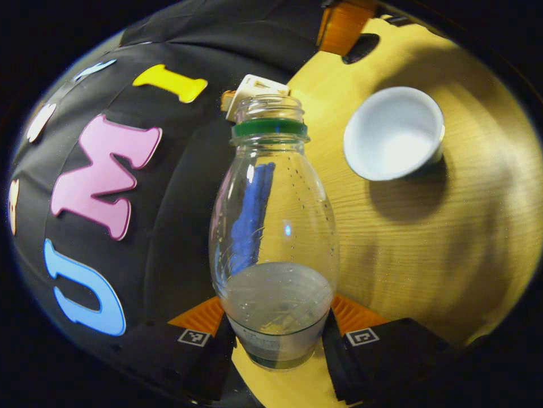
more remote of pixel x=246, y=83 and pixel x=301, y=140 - Pixel x=246, y=83.
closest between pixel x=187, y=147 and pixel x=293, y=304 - Pixel x=293, y=304.
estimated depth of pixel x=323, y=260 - 74 millimetres.
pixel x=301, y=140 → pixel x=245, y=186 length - 34 millimetres.
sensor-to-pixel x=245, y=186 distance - 70 millimetres.
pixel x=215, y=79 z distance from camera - 471 millimetres.
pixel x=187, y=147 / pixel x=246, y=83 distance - 283 millimetres.
